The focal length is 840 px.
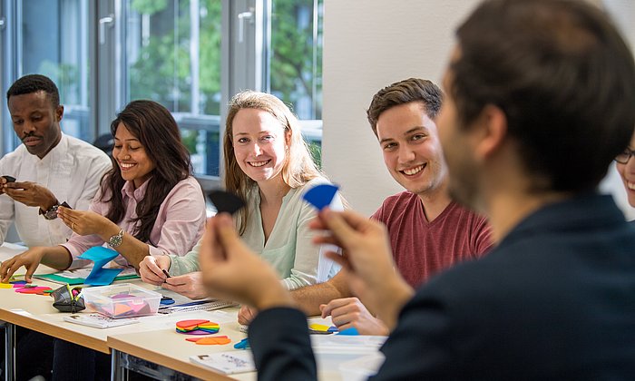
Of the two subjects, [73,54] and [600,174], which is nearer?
[600,174]

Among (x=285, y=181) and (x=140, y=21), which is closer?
(x=285, y=181)

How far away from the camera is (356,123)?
3.48m

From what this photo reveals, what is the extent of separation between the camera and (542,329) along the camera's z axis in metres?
0.84

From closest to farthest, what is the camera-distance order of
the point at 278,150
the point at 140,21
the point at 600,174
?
1. the point at 600,174
2. the point at 278,150
3. the point at 140,21

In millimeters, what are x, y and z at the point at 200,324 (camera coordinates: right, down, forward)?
(-317, 361, 2270)

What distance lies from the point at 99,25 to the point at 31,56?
816 mm

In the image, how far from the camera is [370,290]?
3.58ft

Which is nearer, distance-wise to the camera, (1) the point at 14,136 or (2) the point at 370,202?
(2) the point at 370,202

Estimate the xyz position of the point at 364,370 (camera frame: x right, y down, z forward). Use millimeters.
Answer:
(98, 378, 1765)

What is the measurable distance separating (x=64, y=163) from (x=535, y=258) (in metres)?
3.30

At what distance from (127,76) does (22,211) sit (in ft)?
5.95

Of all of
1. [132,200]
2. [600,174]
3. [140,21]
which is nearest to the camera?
[600,174]

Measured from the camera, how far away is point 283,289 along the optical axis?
1.03 metres

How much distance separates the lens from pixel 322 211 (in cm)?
112

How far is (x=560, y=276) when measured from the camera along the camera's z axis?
861 millimetres

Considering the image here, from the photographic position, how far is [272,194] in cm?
288

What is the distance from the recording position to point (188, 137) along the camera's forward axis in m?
5.05

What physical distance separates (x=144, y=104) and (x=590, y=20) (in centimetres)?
266

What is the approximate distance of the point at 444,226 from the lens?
240 centimetres

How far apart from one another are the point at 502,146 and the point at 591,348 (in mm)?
228

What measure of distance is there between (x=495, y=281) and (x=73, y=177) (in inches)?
127

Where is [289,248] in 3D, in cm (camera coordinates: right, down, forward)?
(-9, 19, 277)
